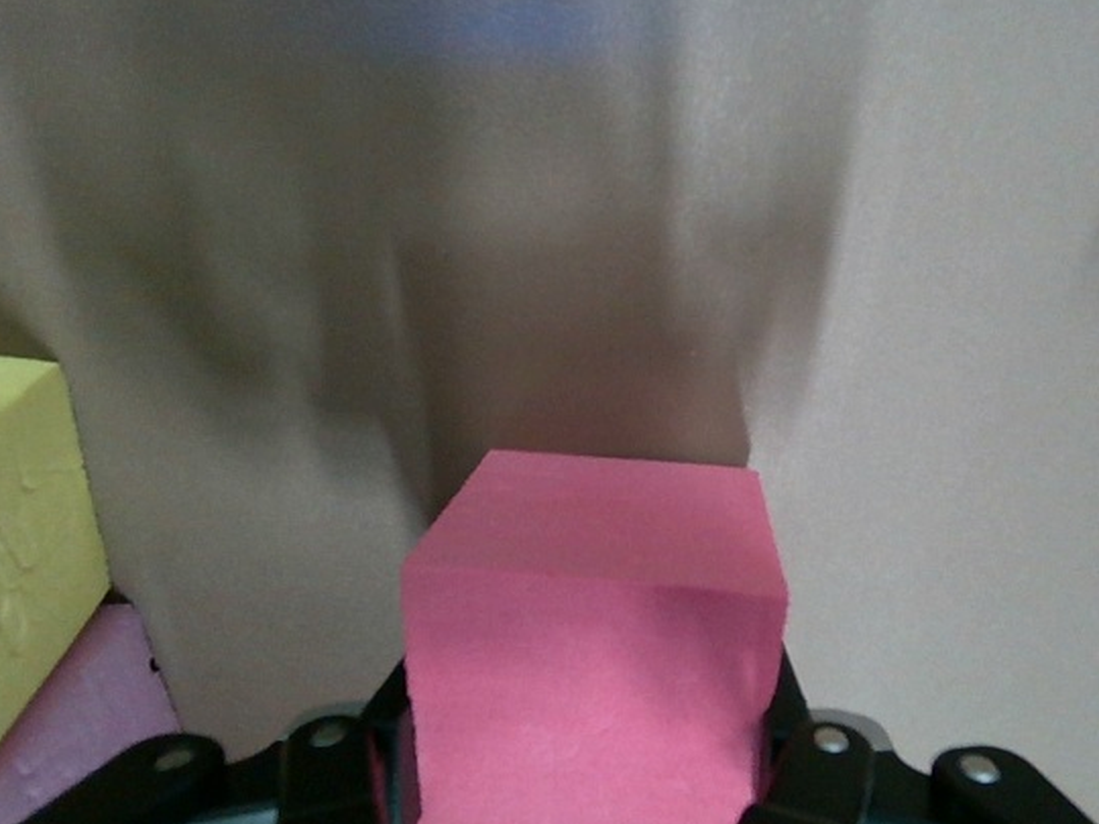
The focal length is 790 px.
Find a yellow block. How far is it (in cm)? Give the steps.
Location: (49, 564)
Opposite edges: (50, 363), (50, 672)
Apparent size = 672 - 363 = 309 px
Physical size ≈ 6.5 cm
Depth = focal length * physical size / apparent size = 790 * 6.5 / 309 = 16.6 cm
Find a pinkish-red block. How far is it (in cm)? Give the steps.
Location: (593, 601)
Opposite edges: (408, 661), (778, 661)
Apparent size = 778 - 408 = 370 px
Physical size ≈ 5.6 cm
Depth = focal length * physical size / apparent size = 790 * 5.6 / 370 = 12.0 cm
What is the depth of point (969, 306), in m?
0.163
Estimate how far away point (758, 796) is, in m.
0.125
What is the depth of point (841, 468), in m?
0.180
